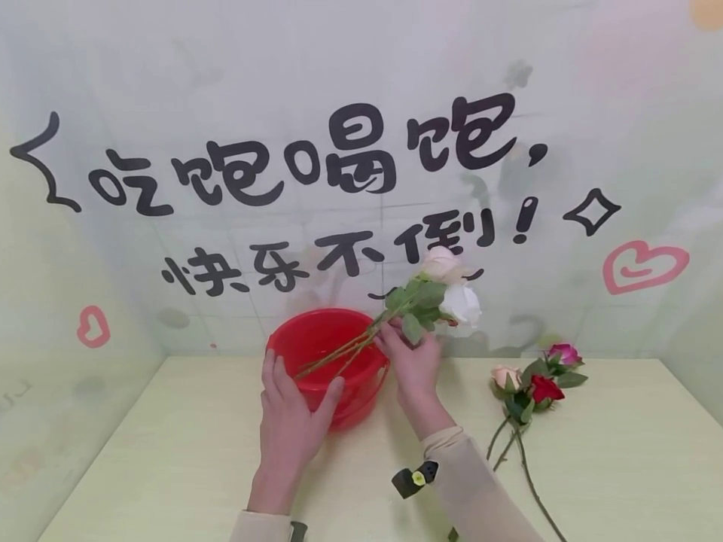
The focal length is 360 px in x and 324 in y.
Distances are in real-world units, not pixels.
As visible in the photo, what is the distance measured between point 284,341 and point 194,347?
300 mm

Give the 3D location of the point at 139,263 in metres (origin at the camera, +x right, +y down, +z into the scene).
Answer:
(-0.391, -0.015, 0.613)

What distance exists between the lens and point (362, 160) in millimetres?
493

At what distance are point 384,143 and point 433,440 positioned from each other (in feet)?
1.351

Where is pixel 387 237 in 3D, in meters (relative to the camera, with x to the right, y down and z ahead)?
(0.041, -0.060, 0.582)

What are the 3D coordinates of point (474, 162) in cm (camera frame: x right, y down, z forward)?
(15.5, -16.6, 50.6)

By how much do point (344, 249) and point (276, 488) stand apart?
37.0 centimetres

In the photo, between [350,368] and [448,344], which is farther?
[448,344]

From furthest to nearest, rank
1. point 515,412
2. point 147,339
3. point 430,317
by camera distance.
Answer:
point 147,339, point 515,412, point 430,317

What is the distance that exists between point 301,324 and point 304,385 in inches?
4.15

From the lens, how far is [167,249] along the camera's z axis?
1.927ft

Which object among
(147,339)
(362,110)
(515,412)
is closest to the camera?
(362,110)

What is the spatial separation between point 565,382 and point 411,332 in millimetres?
350

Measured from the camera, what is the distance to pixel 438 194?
53.7 centimetres

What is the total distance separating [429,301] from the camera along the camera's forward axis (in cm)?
51.0

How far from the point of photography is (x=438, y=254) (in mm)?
517

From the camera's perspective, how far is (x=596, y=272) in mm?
611

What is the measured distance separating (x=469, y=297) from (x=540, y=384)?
24.9 cm

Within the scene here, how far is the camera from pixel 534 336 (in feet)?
2.331

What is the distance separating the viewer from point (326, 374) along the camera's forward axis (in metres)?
0.578

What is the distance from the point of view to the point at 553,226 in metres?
0.568

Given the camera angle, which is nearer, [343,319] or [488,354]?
[343,319]

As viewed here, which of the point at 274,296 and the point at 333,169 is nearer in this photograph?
the point at 333,169
